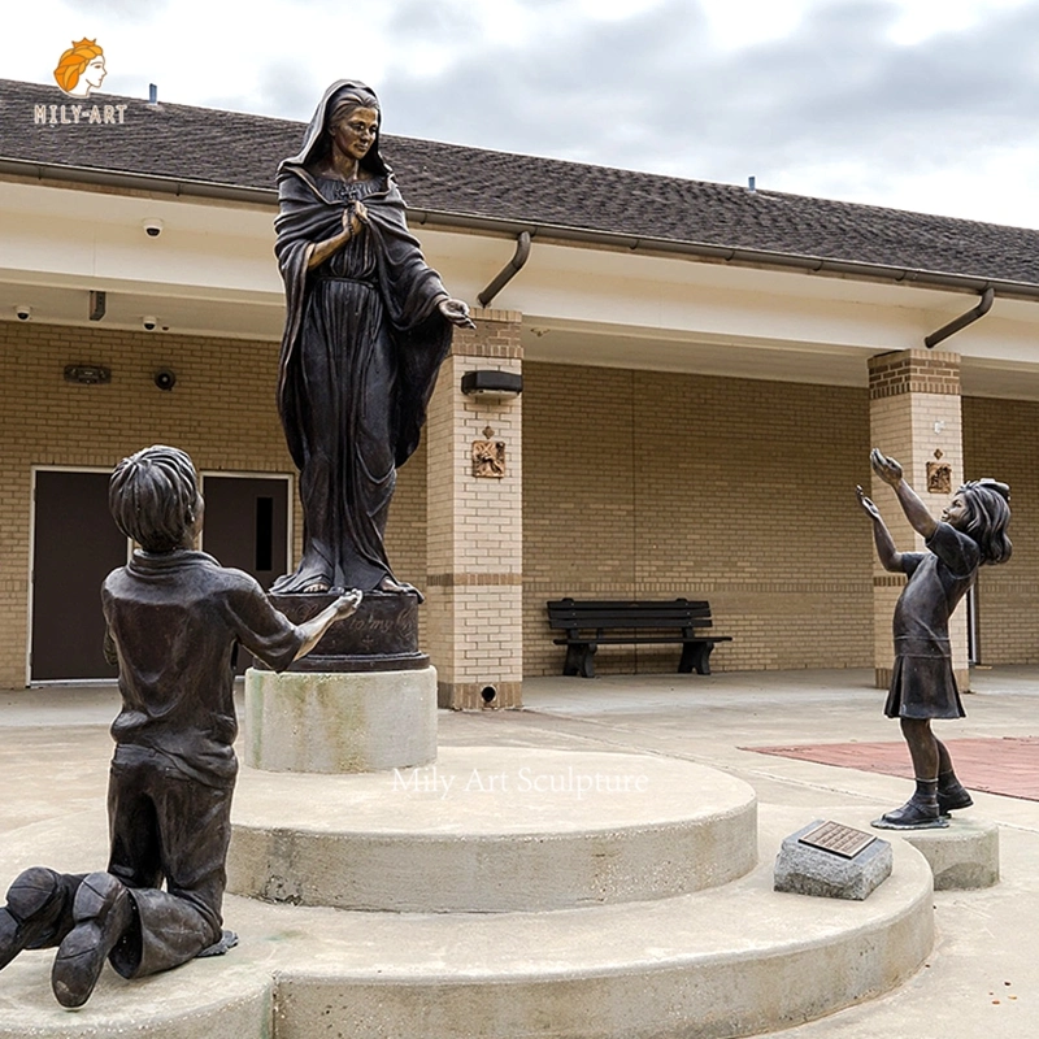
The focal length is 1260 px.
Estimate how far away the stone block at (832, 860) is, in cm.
395.7
